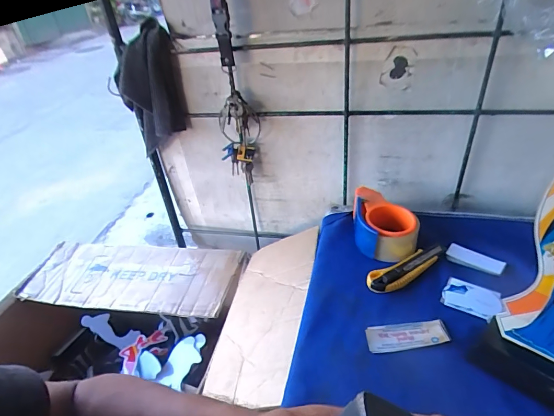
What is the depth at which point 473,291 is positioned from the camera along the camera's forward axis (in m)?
0.522

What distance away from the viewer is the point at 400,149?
0.665 m

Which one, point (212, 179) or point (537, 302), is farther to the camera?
point (212, 179)

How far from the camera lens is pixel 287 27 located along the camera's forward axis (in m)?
0.581

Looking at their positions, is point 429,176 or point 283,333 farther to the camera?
point 429,176

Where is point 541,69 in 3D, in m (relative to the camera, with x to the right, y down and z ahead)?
(0.377, -0.198, 0.515)

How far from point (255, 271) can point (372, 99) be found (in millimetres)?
399

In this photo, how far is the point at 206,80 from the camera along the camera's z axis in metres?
0.718

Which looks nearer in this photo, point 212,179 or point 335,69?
point 335,69

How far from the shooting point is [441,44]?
0.554m

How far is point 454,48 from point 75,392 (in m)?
0.654

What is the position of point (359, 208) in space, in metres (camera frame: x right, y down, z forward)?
(0.143, 0.001, 0.625)

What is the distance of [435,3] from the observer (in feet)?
1.826

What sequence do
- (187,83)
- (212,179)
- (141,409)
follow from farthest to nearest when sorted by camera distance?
(212,179)
(187,83)
(141,409)

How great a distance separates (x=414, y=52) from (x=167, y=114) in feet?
1.506

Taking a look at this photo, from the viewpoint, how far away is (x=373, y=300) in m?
0.530

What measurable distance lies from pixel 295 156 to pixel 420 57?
11.16 inches

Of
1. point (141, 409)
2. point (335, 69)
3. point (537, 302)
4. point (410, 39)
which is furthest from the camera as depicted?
point (335, 69)

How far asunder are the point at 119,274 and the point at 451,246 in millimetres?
693

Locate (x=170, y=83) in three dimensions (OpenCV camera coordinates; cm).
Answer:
(-21.2, -24.7, 72.1)

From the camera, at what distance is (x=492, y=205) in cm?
68.7

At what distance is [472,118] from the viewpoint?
1.961ft

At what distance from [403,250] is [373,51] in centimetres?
32.6
